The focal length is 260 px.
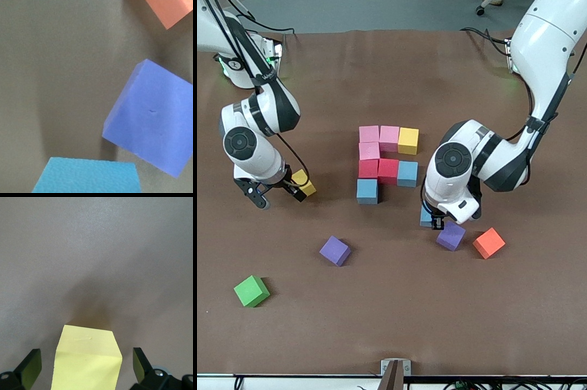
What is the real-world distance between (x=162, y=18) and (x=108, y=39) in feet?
0.157

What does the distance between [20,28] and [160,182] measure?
7.39 inches

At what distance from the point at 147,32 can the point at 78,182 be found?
0.144 meters

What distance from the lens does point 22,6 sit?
229 millimetres

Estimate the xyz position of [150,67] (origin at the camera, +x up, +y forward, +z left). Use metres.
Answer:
(0.019, 0.169, -0.035)

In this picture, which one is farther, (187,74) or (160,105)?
(187,74)

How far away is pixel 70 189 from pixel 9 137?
0.410 feet

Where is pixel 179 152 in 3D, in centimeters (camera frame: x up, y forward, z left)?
(-3.8, 17.1, -5.7)

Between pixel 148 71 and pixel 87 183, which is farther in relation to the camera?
pixel 148 71

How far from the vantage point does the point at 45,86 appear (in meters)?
0.232

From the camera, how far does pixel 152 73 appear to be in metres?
0.169

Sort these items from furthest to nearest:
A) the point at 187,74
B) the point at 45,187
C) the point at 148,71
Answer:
the point at 187,74 > the point at 148,71 > the point at 45,187

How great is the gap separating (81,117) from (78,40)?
6.8 centimetres

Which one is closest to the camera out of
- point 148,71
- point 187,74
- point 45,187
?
point 45,187

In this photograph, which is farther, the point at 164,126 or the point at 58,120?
the point at 58,120

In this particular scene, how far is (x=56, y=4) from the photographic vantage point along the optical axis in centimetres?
22.7

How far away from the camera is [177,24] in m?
0.223

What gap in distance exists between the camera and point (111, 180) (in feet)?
0.477

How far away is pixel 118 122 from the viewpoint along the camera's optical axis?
0.564ft

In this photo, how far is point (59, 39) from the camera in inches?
9.02

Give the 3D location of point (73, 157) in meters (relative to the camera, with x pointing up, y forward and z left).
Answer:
(-0.057, 0.235, 0.021)

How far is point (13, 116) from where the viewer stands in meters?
0.235

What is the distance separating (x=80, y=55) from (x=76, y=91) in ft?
0.105
